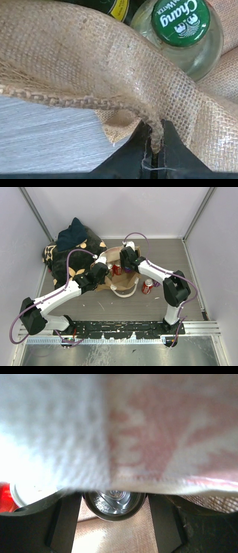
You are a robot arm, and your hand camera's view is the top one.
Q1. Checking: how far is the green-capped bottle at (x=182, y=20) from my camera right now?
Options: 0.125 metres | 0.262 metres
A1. 0.125 metres

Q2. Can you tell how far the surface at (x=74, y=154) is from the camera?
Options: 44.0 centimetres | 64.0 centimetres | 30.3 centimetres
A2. 30.3 centimetres

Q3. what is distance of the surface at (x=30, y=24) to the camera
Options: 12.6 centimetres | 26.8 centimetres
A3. 12.6 centimetres

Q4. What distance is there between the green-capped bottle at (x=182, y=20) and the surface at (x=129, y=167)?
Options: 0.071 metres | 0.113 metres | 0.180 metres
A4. 0.071 metres

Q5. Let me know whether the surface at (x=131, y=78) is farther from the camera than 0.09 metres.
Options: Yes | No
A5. Yes

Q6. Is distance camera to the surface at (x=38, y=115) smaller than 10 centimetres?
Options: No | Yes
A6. No

